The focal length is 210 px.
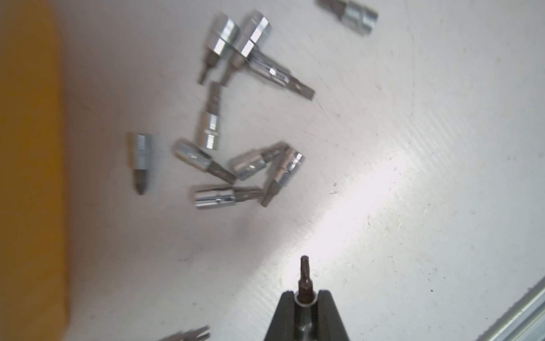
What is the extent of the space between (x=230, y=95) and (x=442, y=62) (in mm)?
131

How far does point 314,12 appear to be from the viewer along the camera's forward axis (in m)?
0.117

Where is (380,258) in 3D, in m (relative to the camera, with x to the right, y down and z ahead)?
(0.075, 0.057, 0.139)

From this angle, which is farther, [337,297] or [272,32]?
[337,297]

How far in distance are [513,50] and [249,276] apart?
0.217 metres

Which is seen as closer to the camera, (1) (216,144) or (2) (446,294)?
(1) (216,144)

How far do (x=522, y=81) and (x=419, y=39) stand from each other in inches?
3.04

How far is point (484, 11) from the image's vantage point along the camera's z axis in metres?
0.118

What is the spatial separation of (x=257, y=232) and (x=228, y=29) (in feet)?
0.359

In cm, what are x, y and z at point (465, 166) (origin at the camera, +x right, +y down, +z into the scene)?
(13.1, -0.3, 13.2)

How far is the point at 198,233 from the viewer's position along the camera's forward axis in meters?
0.133

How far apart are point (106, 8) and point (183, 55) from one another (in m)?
0.042

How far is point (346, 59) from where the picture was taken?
0.121 m

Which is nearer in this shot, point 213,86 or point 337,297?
point 213,86

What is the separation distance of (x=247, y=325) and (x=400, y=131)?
0.157 m

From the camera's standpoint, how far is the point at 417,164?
0.131 metres

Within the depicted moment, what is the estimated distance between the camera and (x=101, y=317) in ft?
0.459

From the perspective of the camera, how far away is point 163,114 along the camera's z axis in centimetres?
12.3

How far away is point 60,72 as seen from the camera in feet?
0.391

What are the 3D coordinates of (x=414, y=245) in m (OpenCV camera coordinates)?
(0.100, 0.049, 0.139)

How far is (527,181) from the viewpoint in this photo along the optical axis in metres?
0.134
